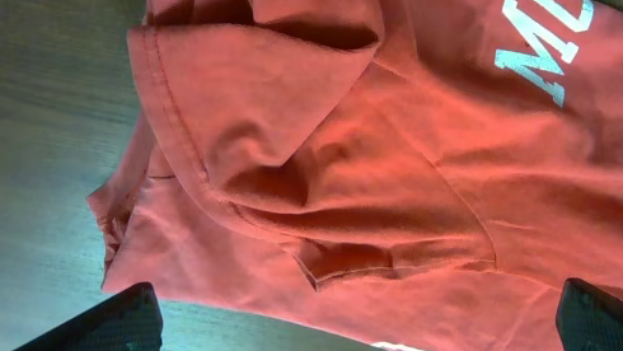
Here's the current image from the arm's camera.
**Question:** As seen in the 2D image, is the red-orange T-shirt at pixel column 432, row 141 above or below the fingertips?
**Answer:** Above.

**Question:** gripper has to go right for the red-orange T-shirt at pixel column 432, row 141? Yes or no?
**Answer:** Yes.

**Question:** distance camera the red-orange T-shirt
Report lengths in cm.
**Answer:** 21.3 cm.

